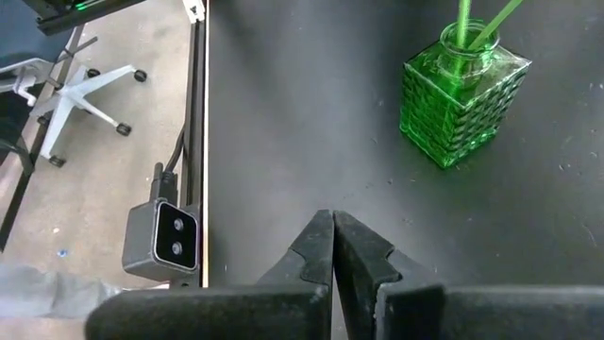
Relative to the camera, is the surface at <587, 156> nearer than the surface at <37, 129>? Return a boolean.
True

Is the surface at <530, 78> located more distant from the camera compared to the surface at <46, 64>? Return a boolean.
False

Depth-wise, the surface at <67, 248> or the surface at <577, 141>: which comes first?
surface at <577, 141>

